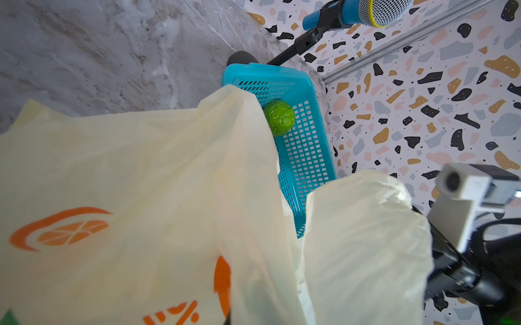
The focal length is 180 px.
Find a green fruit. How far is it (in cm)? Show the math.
Location: (279, 120)
Edges: (274, 100), (287, 132)
Size in pixels = √((287 - 274)² + (132 - 100)²) = 35 px
Physical size ≈ 7.0 cm
Depth = focal length · physical size / size in pixels = 180 · 7.0 / 35 = 36.0 cm
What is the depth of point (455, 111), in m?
0.566
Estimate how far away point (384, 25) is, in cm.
22.5
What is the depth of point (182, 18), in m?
0.302
